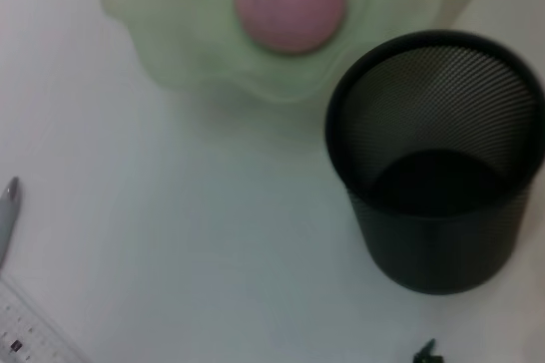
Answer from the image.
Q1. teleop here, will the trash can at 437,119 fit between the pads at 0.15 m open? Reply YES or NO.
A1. YES

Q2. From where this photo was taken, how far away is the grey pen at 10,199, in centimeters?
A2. Estimated at 36.6 cm.

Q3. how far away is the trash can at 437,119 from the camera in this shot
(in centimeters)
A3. About 29.4 cm from the camera.

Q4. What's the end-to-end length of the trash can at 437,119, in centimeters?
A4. I'd put the trash can at 437,119 at 11.9 cm.

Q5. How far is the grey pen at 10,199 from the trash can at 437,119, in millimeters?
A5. I get 257 mm.

